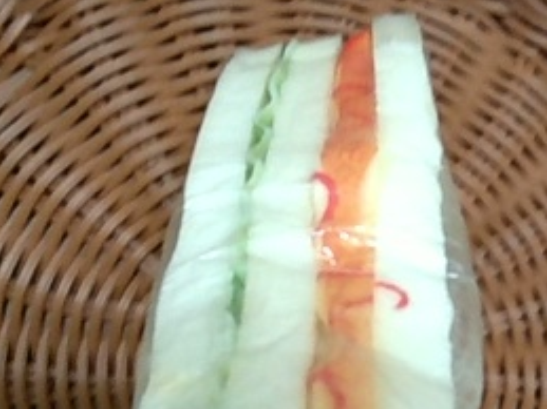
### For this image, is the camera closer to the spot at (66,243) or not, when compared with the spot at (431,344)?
Nope

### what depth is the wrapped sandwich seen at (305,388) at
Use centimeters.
12.5 centimeters

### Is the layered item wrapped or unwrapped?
It is wrapped in clear plastic.

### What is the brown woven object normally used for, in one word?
Holding

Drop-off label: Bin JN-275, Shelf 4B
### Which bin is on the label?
The label says bin JN-275.

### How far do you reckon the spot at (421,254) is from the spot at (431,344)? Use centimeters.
1.7 centimeters

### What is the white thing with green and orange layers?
It is a sandwich.

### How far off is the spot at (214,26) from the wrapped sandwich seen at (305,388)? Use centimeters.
11.8 centimeters

